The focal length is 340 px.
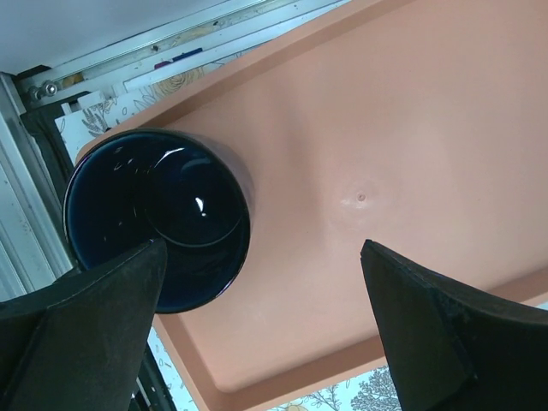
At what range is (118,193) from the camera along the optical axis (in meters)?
0.21

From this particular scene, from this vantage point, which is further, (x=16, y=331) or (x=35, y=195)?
(x=35, y=195)

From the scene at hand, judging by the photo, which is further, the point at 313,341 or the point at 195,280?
the point at 313,341

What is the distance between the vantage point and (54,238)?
0.27 m

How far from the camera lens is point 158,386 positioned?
0.29m

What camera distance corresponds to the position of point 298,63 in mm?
228

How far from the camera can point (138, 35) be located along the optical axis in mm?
265

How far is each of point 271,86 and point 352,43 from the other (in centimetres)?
6.2

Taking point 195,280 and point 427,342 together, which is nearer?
point 427,342

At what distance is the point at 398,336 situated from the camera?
0.11 m

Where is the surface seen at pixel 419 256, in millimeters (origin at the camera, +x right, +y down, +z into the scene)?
(114, 36, 249)

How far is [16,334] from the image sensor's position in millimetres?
61

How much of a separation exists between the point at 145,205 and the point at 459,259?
0.766 ft

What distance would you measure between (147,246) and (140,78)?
0.598ft

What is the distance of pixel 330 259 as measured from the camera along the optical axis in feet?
0.83

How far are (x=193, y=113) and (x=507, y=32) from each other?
21.7cm

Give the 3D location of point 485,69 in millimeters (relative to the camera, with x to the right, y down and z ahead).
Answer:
(148, -94, 225)
